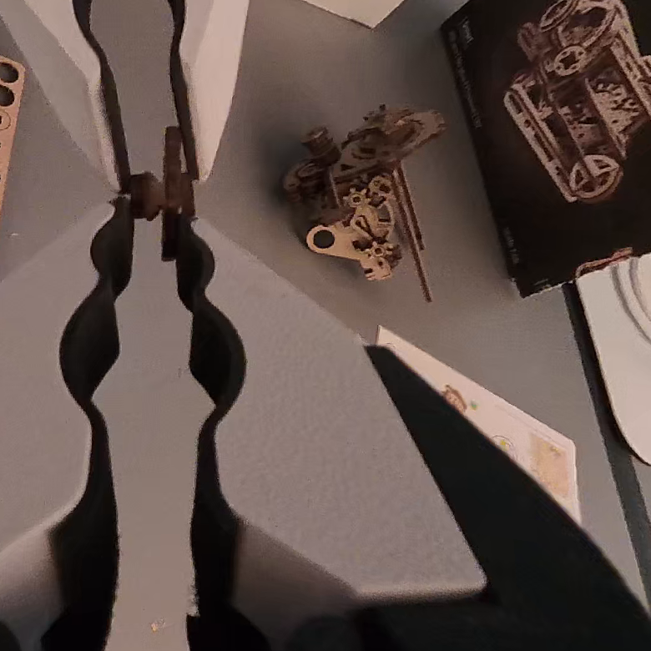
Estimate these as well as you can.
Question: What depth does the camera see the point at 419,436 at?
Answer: About 87 mm from the camera.

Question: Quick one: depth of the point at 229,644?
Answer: Somewhere near 242 mm.

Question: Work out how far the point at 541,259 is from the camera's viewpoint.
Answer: Approximately 416 mm.

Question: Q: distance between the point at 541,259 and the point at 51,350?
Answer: I'd say 365 mm.

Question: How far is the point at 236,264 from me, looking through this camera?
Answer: It's about 112 mm away.

